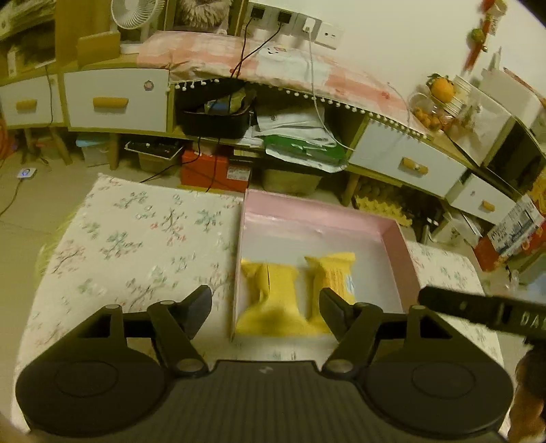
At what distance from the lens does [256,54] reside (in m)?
0.542

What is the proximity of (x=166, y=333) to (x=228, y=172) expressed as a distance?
0.745 metres

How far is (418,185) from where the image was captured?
780 millimetres

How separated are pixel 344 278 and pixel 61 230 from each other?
14.54 inches

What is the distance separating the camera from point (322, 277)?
0.279m

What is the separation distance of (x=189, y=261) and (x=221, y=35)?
674 mm

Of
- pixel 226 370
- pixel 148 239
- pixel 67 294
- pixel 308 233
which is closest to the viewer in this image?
pixel 226 370

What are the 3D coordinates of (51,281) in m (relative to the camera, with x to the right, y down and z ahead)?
(-0.252, 0.057, 0.217)

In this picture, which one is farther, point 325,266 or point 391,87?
point 391,87

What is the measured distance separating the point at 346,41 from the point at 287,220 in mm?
746

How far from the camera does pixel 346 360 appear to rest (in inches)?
2.39

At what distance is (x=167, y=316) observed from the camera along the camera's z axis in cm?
8.5

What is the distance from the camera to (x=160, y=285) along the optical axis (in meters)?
0.264

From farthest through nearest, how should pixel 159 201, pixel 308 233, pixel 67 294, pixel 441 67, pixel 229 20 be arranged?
pixel 441 67
pixel 229 20
pixel 308 233
pixel 159 201
pixel 67 294

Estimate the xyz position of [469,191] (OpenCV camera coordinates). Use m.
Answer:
(0.786, -0.163, 0.737)

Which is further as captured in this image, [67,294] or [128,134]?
[128,134]

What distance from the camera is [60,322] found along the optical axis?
195mm

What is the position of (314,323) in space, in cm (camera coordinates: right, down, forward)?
(5.2, 9.5, 25.3)

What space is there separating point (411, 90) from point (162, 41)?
0.896 meters

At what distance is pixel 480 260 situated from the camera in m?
0.974

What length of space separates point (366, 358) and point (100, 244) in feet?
1.042

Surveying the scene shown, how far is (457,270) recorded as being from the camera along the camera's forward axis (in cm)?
41.7

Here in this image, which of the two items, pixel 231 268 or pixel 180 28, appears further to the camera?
pixel 180 28
